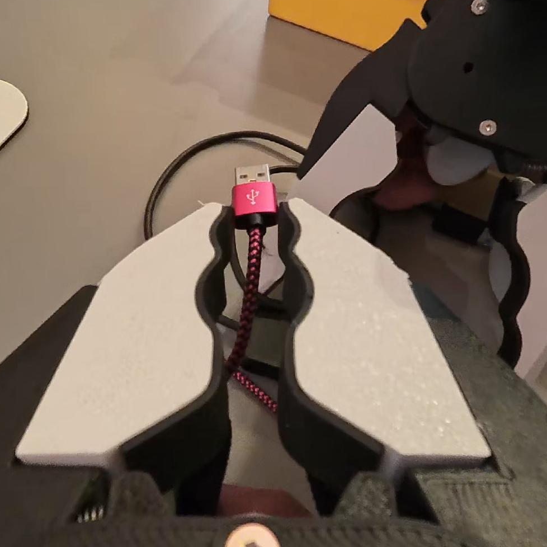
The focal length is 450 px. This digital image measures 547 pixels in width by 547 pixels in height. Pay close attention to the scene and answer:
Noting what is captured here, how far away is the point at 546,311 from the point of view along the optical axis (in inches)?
7.04

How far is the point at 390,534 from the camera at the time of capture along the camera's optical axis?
0.175 feet

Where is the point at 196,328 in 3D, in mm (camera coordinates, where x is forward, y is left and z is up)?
(84, 15, -9)

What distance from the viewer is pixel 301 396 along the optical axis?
2.85 inches

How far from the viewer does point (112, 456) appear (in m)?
0.064

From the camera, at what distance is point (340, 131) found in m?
0.176

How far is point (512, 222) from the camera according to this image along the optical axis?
174 mm

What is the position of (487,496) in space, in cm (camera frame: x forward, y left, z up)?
(6.1, -2.7, -2.8)

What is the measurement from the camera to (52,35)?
0.961ft

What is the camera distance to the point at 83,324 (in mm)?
84

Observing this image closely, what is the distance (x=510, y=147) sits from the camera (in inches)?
6.46
